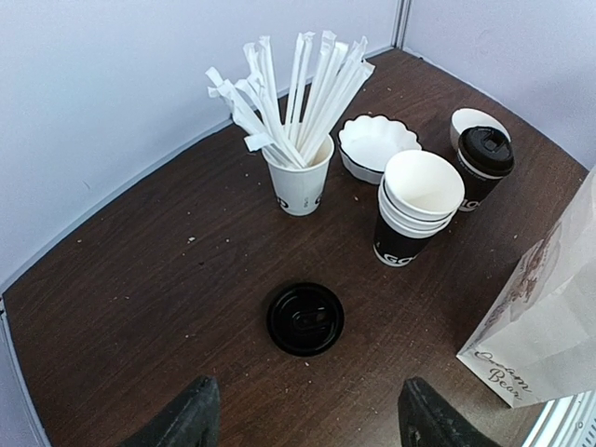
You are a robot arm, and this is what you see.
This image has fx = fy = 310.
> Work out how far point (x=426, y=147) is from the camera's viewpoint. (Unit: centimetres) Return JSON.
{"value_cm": 53.6}
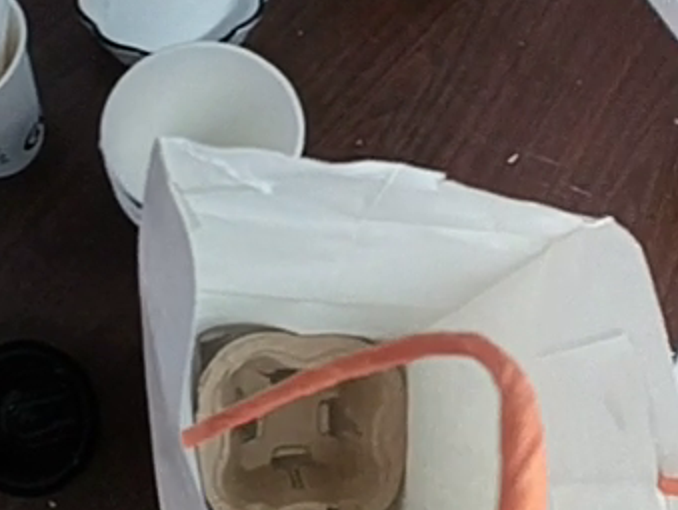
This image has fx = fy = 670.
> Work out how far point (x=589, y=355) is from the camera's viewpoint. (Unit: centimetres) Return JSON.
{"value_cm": 17.4}
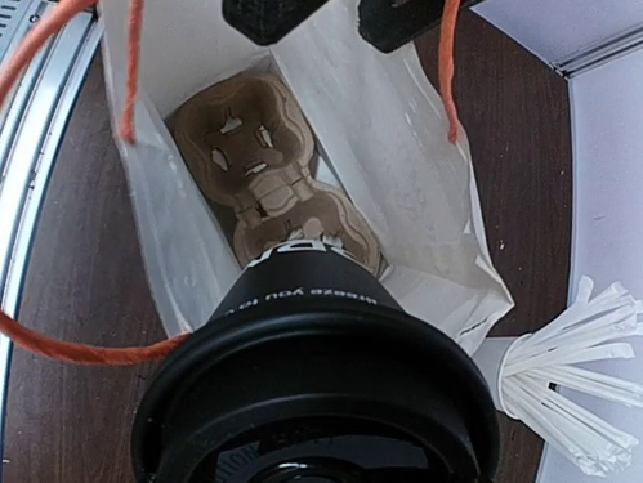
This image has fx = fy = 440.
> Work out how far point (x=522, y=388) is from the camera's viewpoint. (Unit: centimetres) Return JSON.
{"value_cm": 40.2}
